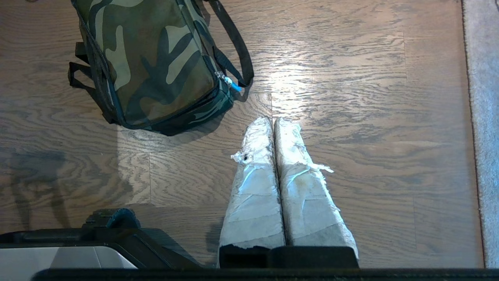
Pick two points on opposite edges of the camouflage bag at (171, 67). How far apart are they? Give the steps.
Physical size ≈ 43.6 cm
Edges: (69, 67), (252, 67)
Apparent size = 252 − 69 = 183 px
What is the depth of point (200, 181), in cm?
57.8
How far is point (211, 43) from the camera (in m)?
0.455
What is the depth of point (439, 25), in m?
0.565
